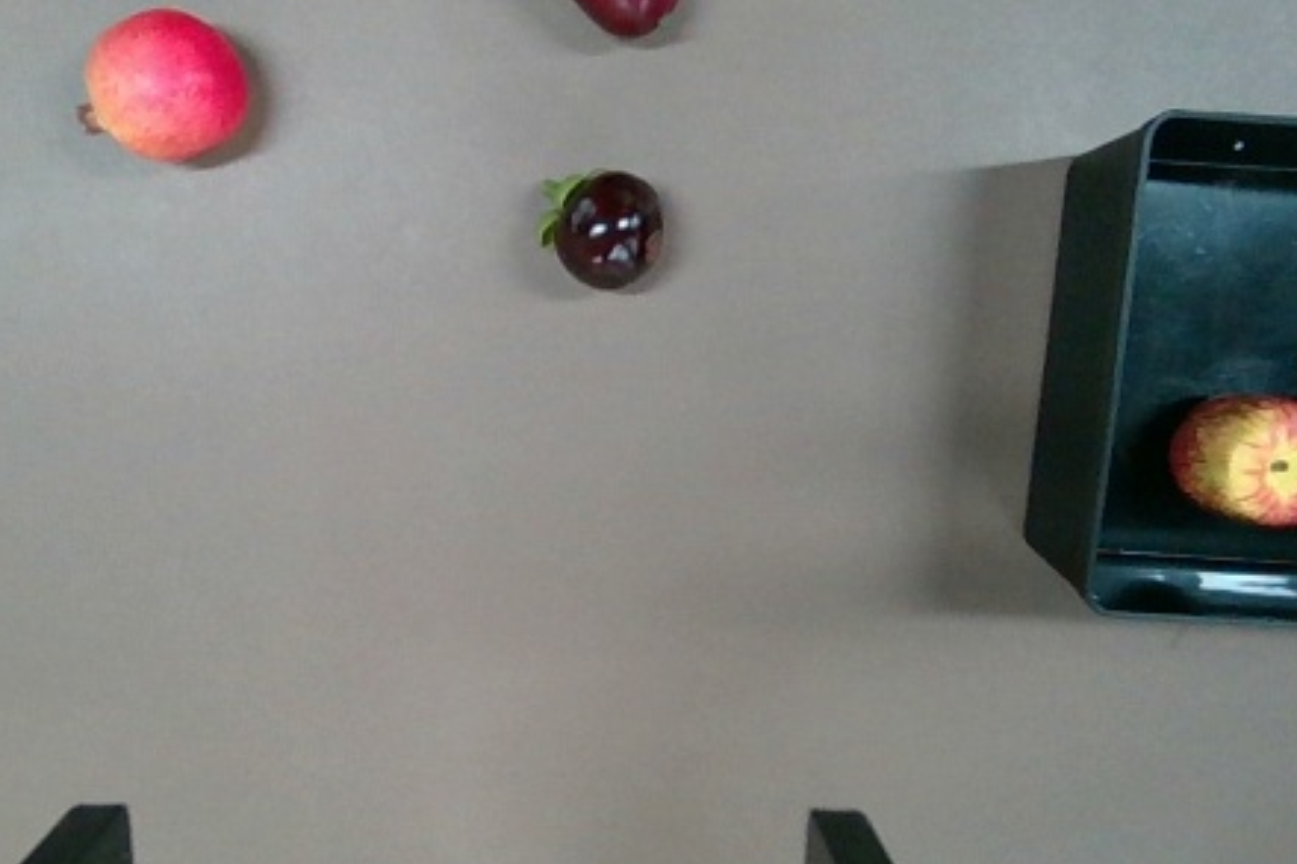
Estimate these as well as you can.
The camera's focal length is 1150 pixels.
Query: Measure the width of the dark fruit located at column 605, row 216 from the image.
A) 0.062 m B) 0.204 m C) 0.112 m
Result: A
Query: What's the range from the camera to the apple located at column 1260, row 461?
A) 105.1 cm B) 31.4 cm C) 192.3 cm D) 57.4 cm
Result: D
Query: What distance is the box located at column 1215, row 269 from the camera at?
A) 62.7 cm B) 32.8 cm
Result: A
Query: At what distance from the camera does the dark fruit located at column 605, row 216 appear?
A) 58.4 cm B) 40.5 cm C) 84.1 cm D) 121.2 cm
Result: A
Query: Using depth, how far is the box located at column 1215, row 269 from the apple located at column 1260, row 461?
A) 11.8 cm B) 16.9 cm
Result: A
